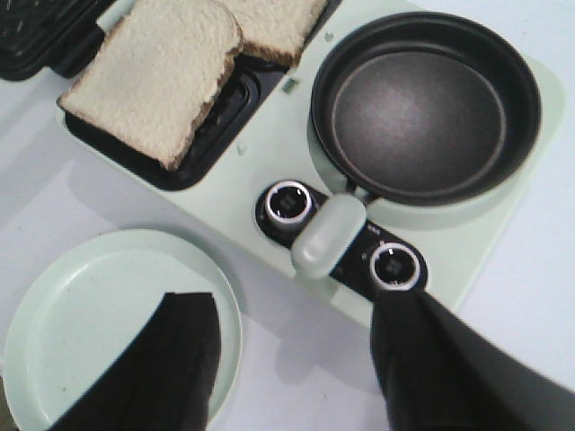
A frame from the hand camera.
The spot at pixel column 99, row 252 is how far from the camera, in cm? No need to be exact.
Roughly 38 cm.
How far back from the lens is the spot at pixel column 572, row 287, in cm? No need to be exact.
Roughly 36 cm.
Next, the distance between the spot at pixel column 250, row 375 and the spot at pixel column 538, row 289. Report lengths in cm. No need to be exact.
Roughly 24 cm.
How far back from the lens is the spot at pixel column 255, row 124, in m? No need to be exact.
Roughly 0.36 m.
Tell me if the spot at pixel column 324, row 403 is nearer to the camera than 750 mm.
Yes.
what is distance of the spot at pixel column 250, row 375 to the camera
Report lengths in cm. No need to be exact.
Roughly 35 cm.
